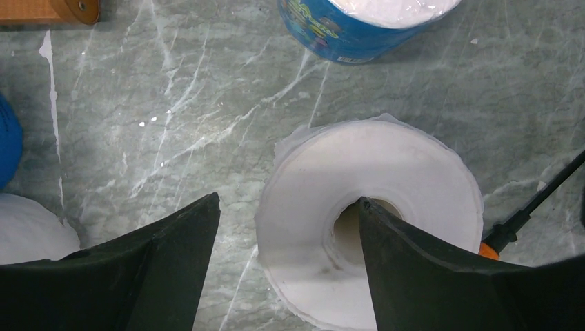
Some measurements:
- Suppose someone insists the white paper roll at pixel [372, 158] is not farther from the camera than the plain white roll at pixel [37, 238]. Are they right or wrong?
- right
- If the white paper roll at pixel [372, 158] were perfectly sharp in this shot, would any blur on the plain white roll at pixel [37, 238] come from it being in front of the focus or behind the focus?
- behind the focus
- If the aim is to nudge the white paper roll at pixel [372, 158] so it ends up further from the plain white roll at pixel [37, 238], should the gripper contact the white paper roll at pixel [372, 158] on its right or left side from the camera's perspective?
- left
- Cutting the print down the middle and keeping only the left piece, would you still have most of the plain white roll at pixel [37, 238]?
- yes
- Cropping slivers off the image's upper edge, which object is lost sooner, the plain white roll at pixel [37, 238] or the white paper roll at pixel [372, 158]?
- the white paper roll
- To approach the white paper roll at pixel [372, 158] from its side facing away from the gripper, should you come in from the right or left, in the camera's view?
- right
